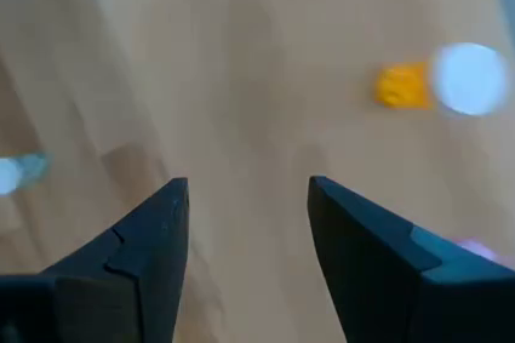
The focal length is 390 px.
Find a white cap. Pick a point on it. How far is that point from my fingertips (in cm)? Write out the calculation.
Where the fingertips would meet: at (254, 192), depth ≈ 10.9 cm
White cap: at (469, 76), depth ≈ 14.4 cm
Forward = object depth - fingertip depth = 14.4 - 10.9 = 3.5 cm
Right of the fingertips ≈ 8.3 cm
Down from the fingertips ≈ -3.6 cm
Straight-line distance = √(forward² + right² + down²) = √(3.5² + 8.3² + (-3.6)²) = 9.7 cm
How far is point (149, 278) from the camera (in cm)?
6.3
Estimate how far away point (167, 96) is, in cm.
20.3
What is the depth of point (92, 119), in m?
0.348
